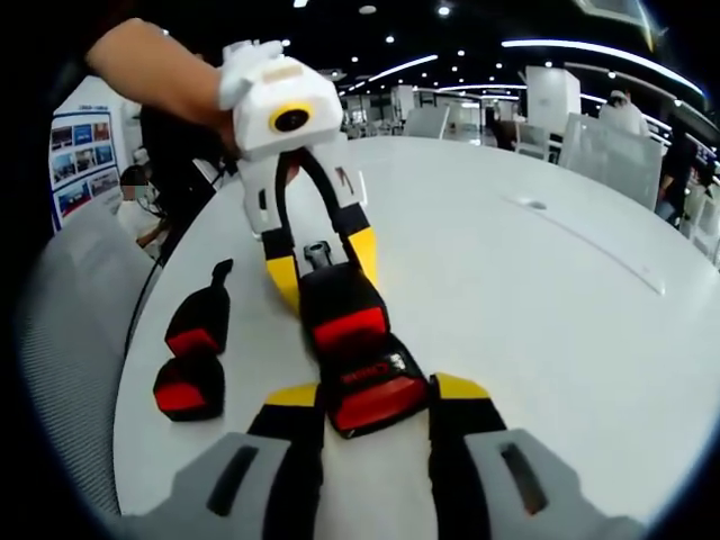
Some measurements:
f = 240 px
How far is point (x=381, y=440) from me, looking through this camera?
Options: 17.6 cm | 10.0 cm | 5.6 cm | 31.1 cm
10.0 cm
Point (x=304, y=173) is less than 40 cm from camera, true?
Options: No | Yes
No
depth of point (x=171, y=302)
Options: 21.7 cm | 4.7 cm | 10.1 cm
21.7 cm
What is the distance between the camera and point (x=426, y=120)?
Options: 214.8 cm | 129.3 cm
129.3 cm
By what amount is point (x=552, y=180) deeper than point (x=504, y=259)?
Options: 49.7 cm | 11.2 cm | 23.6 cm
23.6 cm
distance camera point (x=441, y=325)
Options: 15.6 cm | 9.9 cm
15.6 cm
